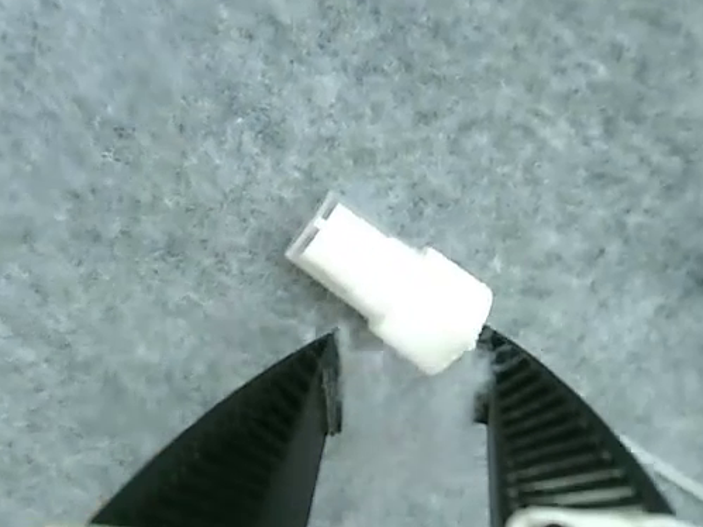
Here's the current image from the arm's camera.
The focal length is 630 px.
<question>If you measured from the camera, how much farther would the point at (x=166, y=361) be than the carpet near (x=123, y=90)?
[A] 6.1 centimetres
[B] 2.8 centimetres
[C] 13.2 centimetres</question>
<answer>[B] 2.8 centimetres</answer>
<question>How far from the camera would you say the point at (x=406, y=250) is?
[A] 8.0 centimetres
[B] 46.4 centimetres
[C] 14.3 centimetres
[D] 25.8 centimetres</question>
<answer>[C] 14.3 centimetres</answer>
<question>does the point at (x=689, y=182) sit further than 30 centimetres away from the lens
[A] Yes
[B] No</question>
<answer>[B] No</answer>
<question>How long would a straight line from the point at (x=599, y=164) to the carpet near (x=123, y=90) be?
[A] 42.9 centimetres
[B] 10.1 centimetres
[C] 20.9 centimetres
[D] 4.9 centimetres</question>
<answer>[B] 10.1 centimetres</answer>
